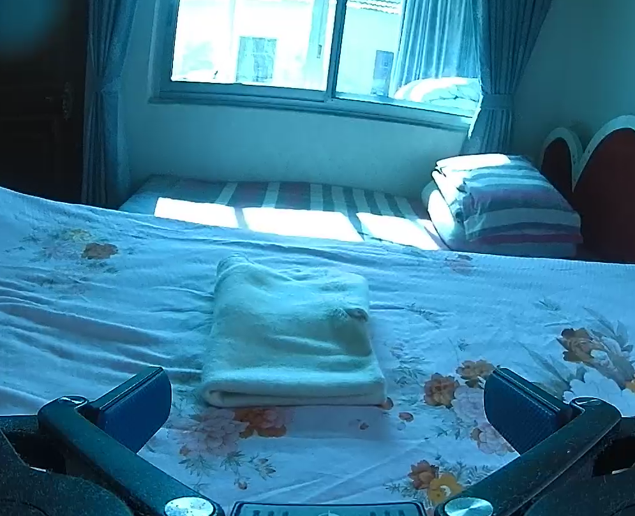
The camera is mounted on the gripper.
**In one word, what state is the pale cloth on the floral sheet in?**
Folded

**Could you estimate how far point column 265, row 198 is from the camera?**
Around 2.085m.

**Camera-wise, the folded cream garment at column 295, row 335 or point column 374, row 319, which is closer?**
The folded cream garment at column 295, row 335.

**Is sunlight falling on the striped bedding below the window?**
Yes, bright patches of sunlight fall on the striped bedding.

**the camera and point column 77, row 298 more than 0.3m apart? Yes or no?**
Yes.

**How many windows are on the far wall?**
There is one window on the far wall.

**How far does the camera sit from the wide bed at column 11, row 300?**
Around 0.537m.

